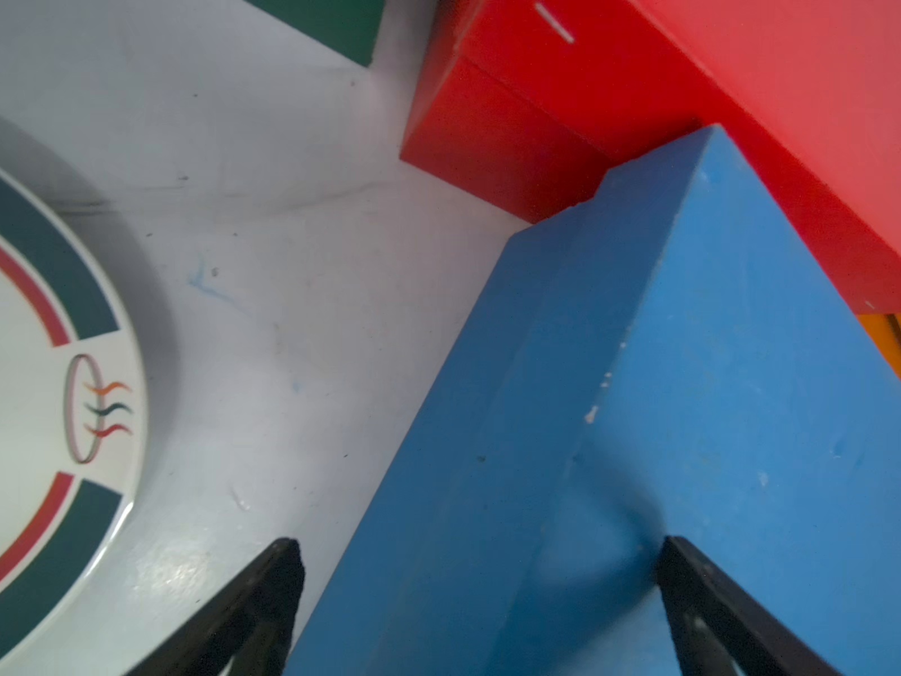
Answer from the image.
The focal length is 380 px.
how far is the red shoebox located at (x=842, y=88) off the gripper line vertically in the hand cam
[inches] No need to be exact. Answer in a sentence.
In the gripper frame, the red shoebox located at (x=842, y=88)'s up/down displacement from the approach line is 4 inches up.
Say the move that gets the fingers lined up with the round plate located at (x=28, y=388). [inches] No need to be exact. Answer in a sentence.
To center the round plate located at (x=28, y=388) on the tool axis, the gripper moves 6 inches to the left and 1 inch up.
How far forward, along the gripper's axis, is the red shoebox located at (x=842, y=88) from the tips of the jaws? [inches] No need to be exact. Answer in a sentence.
The forward offset of the red shoebox located at (x=842, y=88) from the gripper's fingertips along the gripper's axis is 4 inches.
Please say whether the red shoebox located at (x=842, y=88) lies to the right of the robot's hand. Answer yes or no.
Yes
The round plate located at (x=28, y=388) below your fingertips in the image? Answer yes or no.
No.
